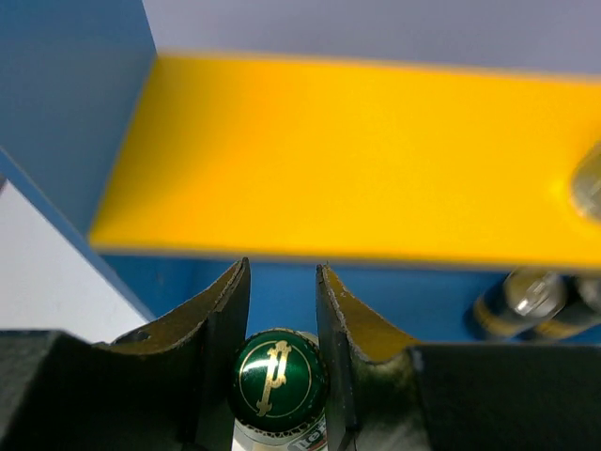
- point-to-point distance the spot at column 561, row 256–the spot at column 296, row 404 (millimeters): 229
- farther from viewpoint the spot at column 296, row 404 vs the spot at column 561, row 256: spot at column 561, row 256
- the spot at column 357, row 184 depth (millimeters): 262
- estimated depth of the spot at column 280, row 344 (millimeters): 99
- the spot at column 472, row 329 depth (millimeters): 461
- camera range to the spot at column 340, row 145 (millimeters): 280
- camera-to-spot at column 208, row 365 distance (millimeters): 77
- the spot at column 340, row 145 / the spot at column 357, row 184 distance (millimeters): 38
